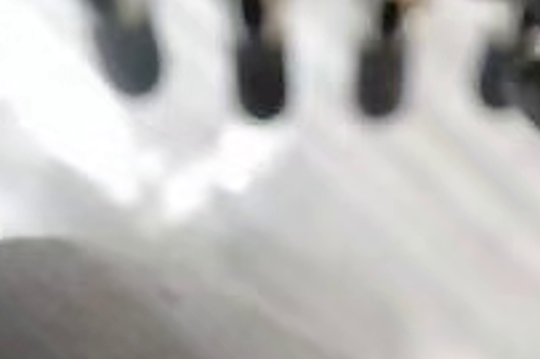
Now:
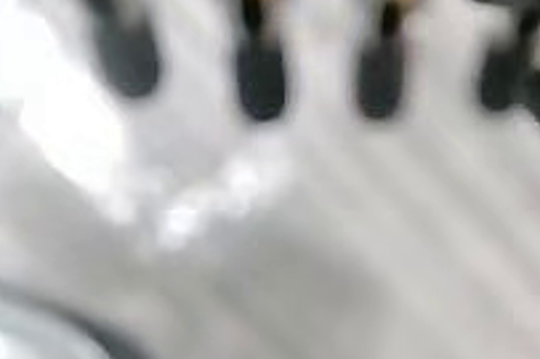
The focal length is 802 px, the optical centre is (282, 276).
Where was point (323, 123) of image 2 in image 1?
[312, 87]
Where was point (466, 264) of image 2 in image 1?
[465, 212]
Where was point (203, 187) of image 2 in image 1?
[201, 160]
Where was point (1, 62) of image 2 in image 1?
out of view
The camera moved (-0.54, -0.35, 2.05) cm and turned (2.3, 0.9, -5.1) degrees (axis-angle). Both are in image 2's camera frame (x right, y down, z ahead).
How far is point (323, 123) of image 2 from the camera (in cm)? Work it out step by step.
Same point in image 1: (312, 87)
Lens distortion: small
Corrected for the turn = (312, 87) rotated by (-2.3, -0.9, 5.1) degrees = (314, 124)
Disparity in x = 314 - 323 = -9 px, too small to triangulate
Depth by eye ≈ 66.8 cm
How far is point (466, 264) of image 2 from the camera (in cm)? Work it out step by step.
Same point in image 1: (465, 212)
Lens distortion: small
Corrected for the turn = (465, 212) rotated by (-2.3, -0.9, 5.1) degrees = (455, 260)
Disparity in x = 455 - 466 = -11 px
Pixels from centre = 455 - 282 = 173 px
Depth = (focal length * move right - pixels from centre * move ahead) / disparity = (802 * (-0.54) - 173 * 2.05) / (-11) = (-433.08 - 354.65) / (-11) = -787.73 / (-11) = 71.6 cm
